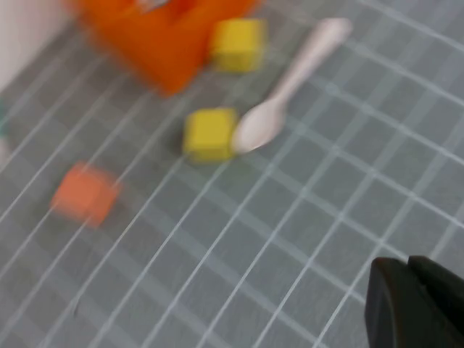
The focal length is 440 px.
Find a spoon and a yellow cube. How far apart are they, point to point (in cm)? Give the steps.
Spoon: at (262, 123), depth: about 41.2 cm
Yellow cube: at (210, 127), depth: about 40.8 cm
Offset in the image plane: about 4.8 cm
Depth offset = 41.2 - 40.8 = 0.4 cm
Total distance = sqrt(offset in the image plane^2 + depth offset^2) = sqrt(4.8^2 + 0.4^2) = 4.8 cm
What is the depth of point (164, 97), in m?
0.471
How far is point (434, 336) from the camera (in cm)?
7.6
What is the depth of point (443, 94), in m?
0.407
